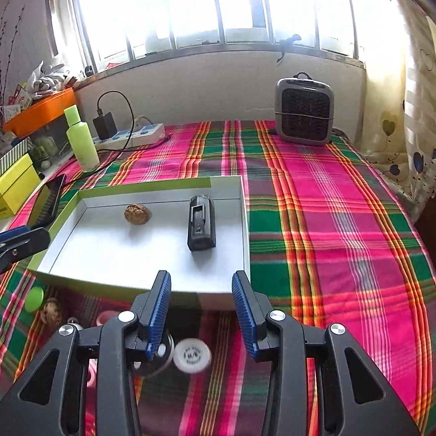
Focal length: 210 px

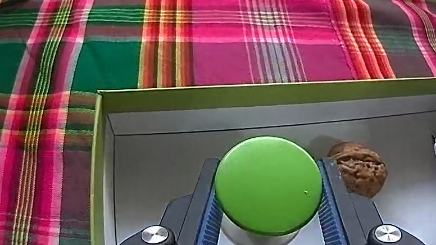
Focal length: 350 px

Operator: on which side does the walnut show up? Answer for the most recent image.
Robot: Right.
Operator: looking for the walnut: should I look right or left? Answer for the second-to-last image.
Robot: Left.
